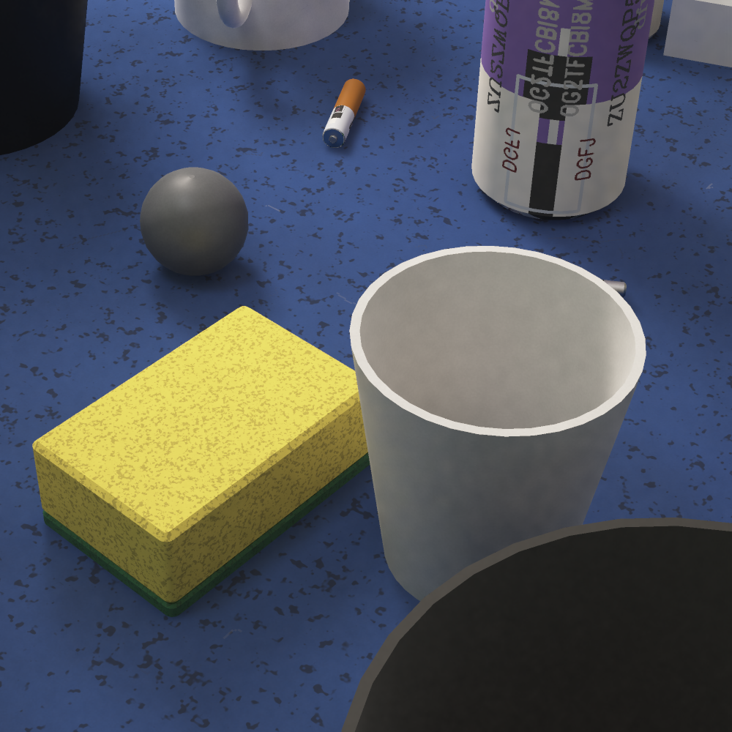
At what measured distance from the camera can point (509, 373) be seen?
520 millimetres

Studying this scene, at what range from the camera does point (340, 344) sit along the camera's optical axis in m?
0.604

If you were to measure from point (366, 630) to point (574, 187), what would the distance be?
0.236 meters

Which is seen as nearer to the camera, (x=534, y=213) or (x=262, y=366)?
(x=262, y=366)

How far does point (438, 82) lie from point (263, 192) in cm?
12.3

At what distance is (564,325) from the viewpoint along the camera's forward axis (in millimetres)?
502

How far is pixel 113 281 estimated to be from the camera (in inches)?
24.81

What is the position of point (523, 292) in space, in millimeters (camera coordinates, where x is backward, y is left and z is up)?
(-503, -50, 23)

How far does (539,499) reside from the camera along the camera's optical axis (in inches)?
18.08

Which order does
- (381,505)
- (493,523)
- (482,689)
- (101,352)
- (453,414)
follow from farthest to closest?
(101,352), (453,414), (381,505), (493,523), (482,689)

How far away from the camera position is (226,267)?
2.096 feet

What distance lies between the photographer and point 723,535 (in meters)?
0.407

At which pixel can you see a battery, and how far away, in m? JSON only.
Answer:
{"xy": [344, 113], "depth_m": 0.710}

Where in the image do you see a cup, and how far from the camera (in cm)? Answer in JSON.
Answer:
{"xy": [492, 372], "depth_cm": 52.1}

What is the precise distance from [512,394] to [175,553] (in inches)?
4.90

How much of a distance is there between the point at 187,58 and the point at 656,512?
13.81 inches

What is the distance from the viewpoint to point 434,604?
38.5 cm

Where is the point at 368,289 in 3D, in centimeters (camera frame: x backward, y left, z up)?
(-48.1, -0.1, 2.3)

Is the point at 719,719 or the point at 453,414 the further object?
the point at 453,414
